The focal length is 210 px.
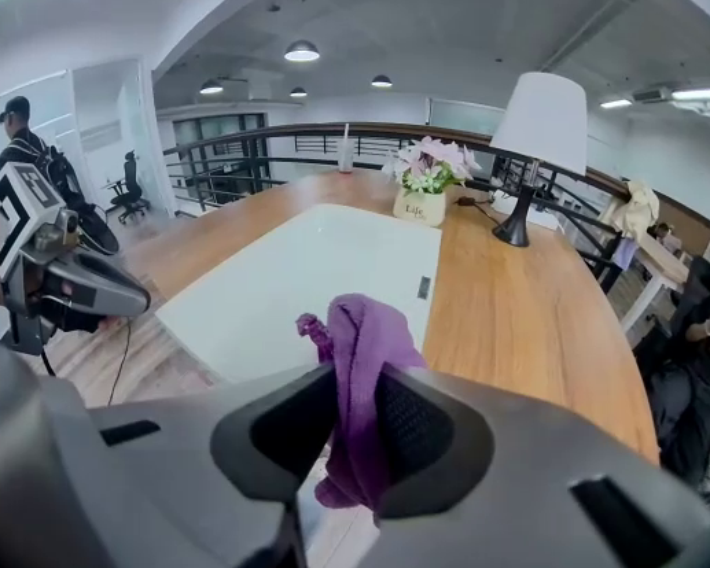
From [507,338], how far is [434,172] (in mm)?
316

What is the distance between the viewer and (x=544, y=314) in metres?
0.252

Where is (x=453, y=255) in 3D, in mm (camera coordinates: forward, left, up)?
(364, -185, 51)

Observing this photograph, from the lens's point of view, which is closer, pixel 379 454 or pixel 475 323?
pixel 379 454

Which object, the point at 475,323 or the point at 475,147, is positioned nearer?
the point at 475,323

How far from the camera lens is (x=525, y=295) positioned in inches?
11.19

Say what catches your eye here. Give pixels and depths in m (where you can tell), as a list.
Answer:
- crumpled purple cloth (363,334): 0.099 m
- white-shaded lamp (539,125)

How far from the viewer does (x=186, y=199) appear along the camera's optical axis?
8.397ft

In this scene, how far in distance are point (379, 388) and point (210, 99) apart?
6.549 metres

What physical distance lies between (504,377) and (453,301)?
121mm

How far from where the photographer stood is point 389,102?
4.330 metres

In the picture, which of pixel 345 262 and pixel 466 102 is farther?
pixel 466 102

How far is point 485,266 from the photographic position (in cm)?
34.1

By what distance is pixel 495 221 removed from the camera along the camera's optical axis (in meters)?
0.507

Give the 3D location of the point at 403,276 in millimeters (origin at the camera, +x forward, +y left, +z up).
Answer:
(235, -55, 8)

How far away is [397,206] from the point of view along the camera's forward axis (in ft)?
1.549

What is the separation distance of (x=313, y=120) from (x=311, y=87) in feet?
3.337

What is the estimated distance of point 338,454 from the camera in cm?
10.3
